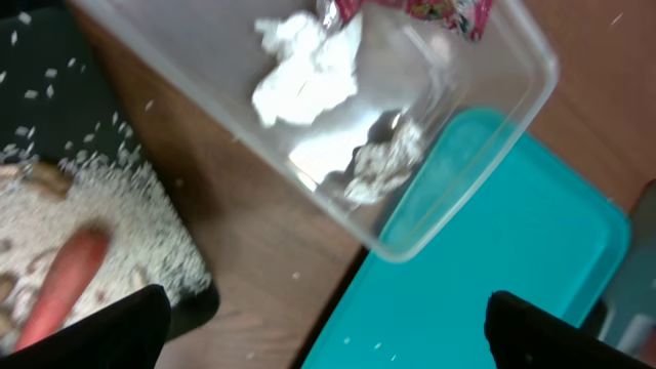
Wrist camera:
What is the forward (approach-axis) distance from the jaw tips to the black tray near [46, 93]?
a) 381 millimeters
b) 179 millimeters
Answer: b
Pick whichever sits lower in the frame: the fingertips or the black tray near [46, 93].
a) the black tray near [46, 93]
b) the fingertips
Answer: b
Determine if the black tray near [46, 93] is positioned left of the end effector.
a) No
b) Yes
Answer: b
